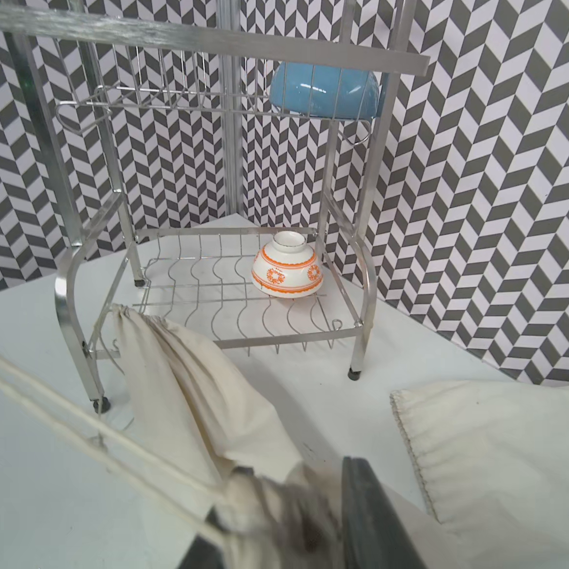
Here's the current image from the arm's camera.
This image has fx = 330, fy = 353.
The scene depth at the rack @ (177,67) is 62.8 centimetres.
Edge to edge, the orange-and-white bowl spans 10.0 centimetres.
